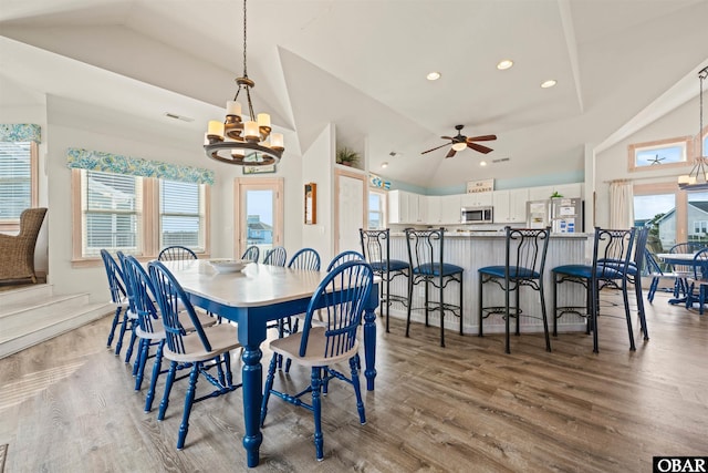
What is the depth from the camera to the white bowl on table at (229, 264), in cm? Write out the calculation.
Edges: (209, 263), (250, 263)
Actual size parallel to the image plane ~ 34.6 cm
Size in the image = 250 - 209 = 41 px
Focal length ~ 300 px
Distance from the camera = focal length * actual size / size in the image = 300 * 34.6 / 41 = 253.2 cm
